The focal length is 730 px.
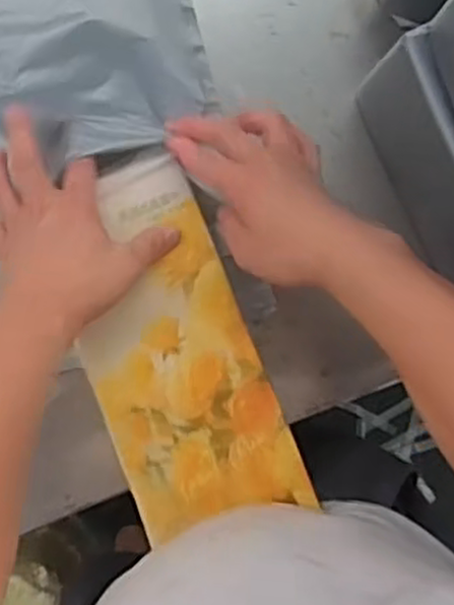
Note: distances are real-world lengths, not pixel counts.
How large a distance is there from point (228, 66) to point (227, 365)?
295 mm

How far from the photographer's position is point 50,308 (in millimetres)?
487

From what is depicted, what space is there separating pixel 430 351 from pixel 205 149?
0.219 m

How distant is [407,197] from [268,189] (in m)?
0.201

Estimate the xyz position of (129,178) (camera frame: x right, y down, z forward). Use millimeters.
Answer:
(-79, -101, 582)

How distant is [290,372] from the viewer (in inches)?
27.51

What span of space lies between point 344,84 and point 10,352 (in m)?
0.421

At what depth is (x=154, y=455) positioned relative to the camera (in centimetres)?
58.3

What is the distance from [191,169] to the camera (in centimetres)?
56.4

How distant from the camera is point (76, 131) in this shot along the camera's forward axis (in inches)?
22.69

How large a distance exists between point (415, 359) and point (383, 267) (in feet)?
0.207

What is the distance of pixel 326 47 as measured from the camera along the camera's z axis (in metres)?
0.696

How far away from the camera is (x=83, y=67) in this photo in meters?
0.635

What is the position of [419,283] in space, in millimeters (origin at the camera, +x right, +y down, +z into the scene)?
(125, -14, 490)

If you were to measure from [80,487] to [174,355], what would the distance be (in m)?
0.176

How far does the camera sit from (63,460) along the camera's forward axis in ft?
2.208

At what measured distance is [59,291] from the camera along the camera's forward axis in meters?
0.492

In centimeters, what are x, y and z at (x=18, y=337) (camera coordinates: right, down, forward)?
(-13.6, 2.2, 47.4)
